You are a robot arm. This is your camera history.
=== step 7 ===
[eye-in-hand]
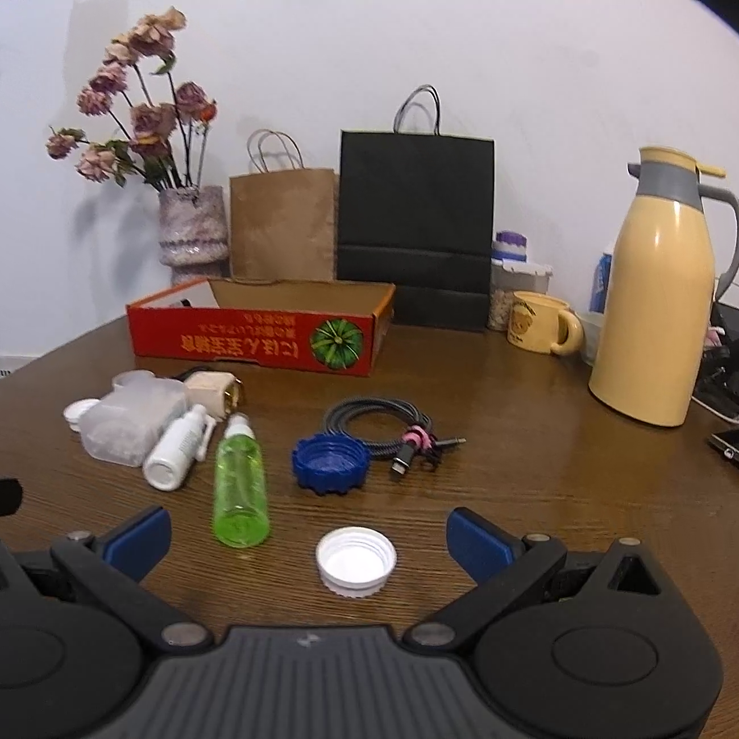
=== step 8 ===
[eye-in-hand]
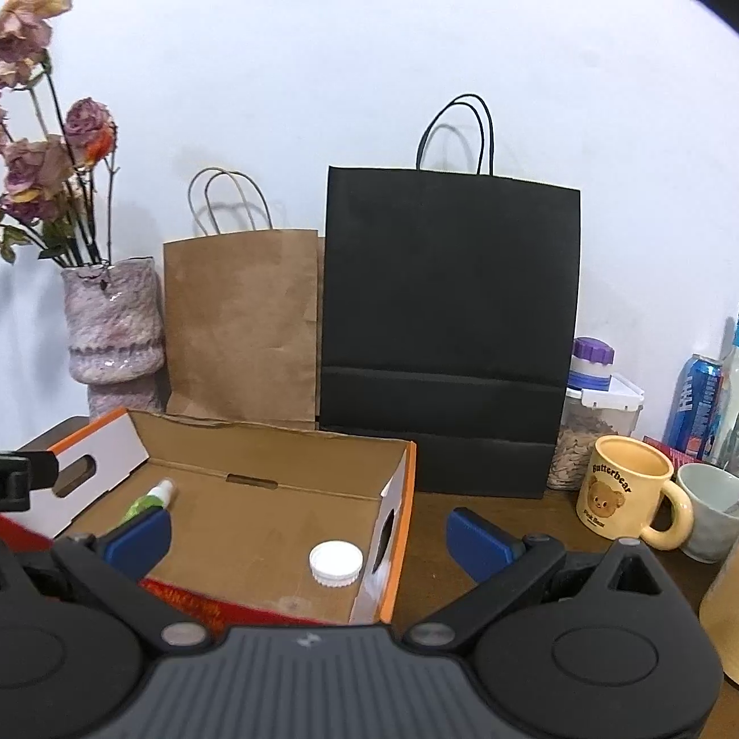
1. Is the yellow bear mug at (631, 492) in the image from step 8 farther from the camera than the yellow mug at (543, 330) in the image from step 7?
no
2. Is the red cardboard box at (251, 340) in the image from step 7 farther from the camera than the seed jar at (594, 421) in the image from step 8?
yes
